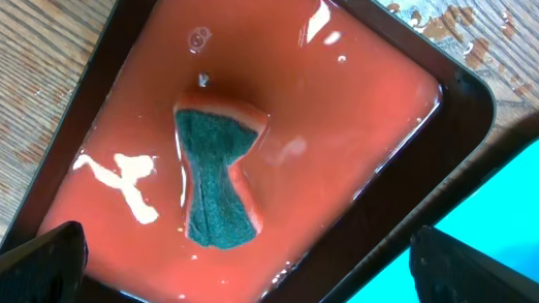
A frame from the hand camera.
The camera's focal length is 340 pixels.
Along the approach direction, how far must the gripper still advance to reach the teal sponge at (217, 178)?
93 millimeters

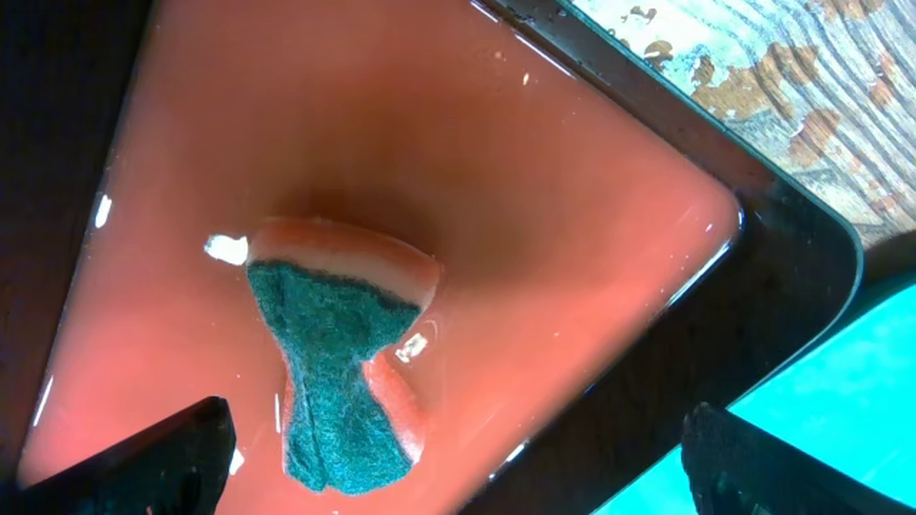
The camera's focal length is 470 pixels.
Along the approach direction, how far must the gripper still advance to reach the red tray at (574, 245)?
64 millimeters

